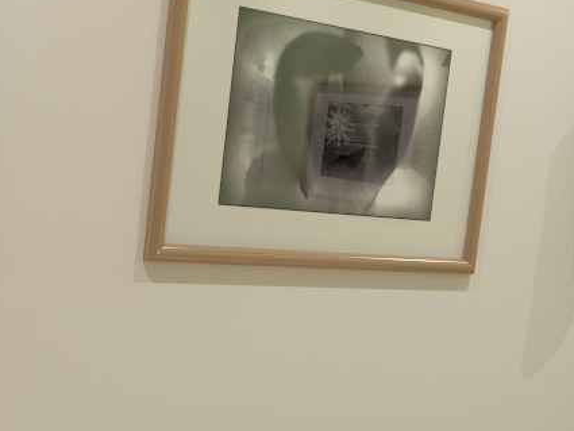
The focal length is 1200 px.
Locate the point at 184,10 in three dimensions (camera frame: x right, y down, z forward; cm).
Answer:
(-21, -43, 254)

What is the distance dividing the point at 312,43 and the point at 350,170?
1.05ft

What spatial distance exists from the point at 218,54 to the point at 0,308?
0.72 m

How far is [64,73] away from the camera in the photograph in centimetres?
242

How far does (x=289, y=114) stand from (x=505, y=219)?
791 mm

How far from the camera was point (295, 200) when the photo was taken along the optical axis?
9.18 feet

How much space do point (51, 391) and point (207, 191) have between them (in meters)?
0.55

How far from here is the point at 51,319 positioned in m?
2.46

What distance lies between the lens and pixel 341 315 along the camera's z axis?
9.60 ft

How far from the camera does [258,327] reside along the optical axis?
9.11 ft

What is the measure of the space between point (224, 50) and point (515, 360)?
128 cm

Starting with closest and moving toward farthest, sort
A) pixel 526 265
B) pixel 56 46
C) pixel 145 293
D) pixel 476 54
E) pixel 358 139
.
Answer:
pixel 56 46 < pixel 145 293 < pixel 358 139 < pixel 476 54 < pixel 526 265

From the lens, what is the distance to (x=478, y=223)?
10.3 feet

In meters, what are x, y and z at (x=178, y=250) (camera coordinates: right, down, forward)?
(-0.23, 0.08, 2.60)

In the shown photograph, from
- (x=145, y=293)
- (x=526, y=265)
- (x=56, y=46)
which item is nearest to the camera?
(x=56, y=46)

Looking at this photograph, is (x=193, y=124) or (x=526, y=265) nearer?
(x=193, y=124)

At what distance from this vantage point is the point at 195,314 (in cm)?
267

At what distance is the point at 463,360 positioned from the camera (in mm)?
3201

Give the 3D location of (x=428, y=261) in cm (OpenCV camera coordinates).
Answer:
(36, 12, 305)

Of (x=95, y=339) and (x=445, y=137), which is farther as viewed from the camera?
(x=445, y=137)

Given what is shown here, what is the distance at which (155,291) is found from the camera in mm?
2604

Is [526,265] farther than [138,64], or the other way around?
[526,265]

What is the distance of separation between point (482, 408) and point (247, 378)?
32.1 inches
